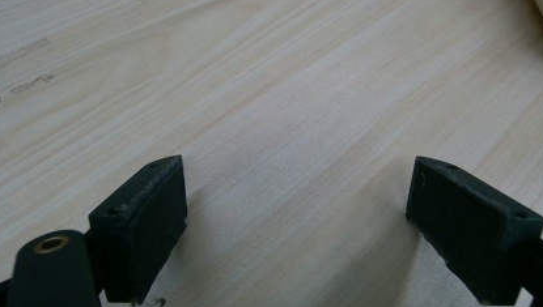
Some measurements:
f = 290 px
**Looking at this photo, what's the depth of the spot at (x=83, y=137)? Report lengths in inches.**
4.7in.

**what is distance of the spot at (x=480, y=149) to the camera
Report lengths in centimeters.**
11.6cm.

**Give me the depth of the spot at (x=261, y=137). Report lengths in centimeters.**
12.0cm.

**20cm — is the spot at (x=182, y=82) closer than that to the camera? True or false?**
True.

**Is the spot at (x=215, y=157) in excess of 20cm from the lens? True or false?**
False.

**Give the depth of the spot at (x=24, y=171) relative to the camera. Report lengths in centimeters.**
11.3cm.

